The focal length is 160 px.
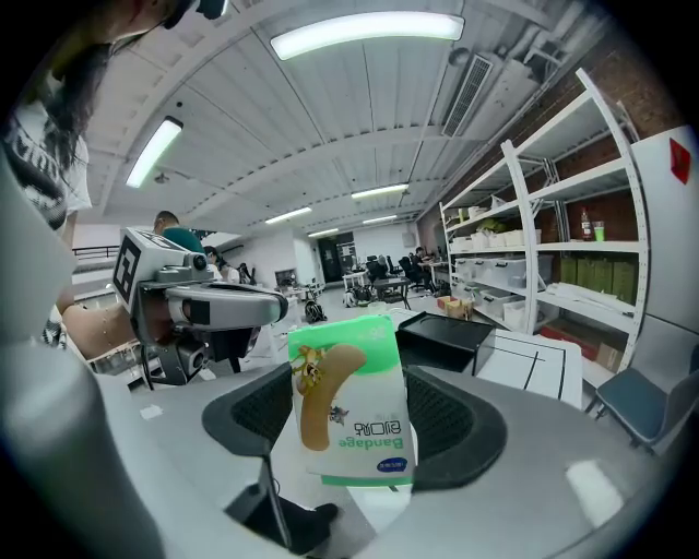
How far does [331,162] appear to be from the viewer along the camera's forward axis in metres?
2.51

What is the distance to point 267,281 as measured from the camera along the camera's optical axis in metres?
5.41

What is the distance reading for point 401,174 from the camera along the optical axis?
3255mm

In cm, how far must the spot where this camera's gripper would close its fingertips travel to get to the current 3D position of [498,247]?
227.5

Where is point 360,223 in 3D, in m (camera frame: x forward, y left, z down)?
(5.402, -0.428, -2.017)

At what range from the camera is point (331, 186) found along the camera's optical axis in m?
3.42

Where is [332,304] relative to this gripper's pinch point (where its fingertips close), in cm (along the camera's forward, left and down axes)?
(451.8, 44.0, 55.6)

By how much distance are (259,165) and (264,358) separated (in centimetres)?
297.5

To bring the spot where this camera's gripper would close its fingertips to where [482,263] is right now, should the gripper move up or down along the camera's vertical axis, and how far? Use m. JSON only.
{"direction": "up", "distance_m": 0.299}

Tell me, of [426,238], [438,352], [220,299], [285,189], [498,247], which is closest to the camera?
[220,299]

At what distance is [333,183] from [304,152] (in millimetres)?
1307

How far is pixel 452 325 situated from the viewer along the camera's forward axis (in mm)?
424

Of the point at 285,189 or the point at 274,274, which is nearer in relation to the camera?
the point at 285,189

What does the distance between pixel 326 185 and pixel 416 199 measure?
10.688 ft

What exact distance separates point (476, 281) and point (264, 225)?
565.6 centimetres

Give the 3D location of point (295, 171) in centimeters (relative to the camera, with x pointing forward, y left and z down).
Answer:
(258.9, 95.8, -200.9)

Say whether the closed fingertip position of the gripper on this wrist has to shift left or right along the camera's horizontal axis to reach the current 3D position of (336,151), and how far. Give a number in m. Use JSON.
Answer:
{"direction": "left", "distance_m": 0.160}

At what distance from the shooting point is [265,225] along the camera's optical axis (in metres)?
4.88

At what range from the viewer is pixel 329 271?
5699mm

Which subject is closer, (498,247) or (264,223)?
(498,247)

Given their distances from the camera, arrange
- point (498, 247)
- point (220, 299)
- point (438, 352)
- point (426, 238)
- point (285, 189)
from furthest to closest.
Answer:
point (426, 238)
point (285, 189)
point (498, 247)
point (438, 352)
point (220, 299)

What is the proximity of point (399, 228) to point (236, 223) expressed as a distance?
5.17 metres

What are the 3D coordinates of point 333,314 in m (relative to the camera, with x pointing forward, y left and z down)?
(3.666, 0.331, 0.732)

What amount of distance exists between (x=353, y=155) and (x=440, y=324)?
3051 mm

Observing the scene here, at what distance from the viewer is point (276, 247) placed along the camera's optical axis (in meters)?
5.29

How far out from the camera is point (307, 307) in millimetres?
3317

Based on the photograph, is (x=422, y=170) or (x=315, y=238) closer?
(x=422, y=170)
